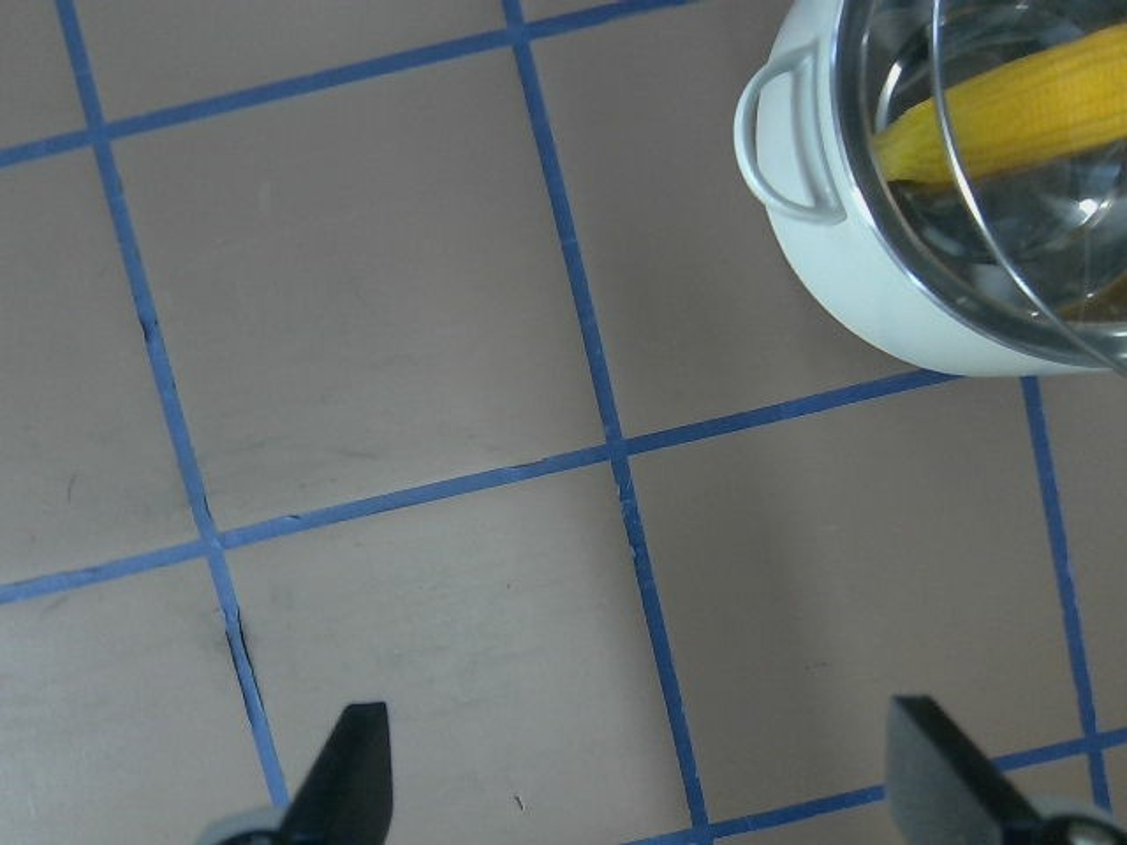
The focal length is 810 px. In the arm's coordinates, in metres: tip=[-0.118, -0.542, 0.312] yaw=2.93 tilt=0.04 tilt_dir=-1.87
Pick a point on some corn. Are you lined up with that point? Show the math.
Corn: pixel (1053, 104)
Going straight down, the gripper lands at: (588, 488)
Gap right in the picture ≈ 0.215 m
Gap up in the picture ≈ 0.188 m
Picture right, in the arm's axes = (cos(yaw), sin(yaw)) = (cos(2.93), sin(2.93)) = (-0.978, 0.210)
Picture up, in the arm's axes = (-sin(yaw), cos(yaw)) = (-0.210, -0.978)
Move = gap right * picture right + gap up * picture up = 0.215 * (-0.978, 0.210) + 0.188 * (-0.210, -0.978) = (-0.250, -0.139) m
Target = tip + move = (-0.118, -0.542) + (-0.250, -0.139) = (-0.368, -0.681) m
Distance to move = sqrt((-0.250)^2 + (-0.139)^2) = 0.286 m
Lined up (within 0.02 m)? 0.286 >= 0.02, so no
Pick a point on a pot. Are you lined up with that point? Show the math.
Pot: pixel (953, 291)
Going straight down, the gripper lands at: (588, 488)
Gap right in the picture ≈ 0.146 m
Gap up in the picture ≈ 0.099 m
Picture right, in the arm's axes = (cos(yaw), sin(yaw)) = (cos(2.93), sin(2.93)) = (-0.978, 0.210)
Picture up, in the arm's axes = (-sin(yaw), cos(yaw)) = (-0.210, -0.978)
Move = gap right * picture right + gap up * picture up = 0.146 * (-0.978, 0.210) + 0.099 * (-0.210, -0.978) = (-0.164, -0.066) m
Target = tip + move = (-0.118, -0.542) + (-0.164, -0.066) = (-0.282, -0.608) m
Distance to move = sqrt((-0.164)^2 + (-0.066)^2) = 0.177 m
Lined up (within 0.02 m)? 0.177 >= 0.02, so no
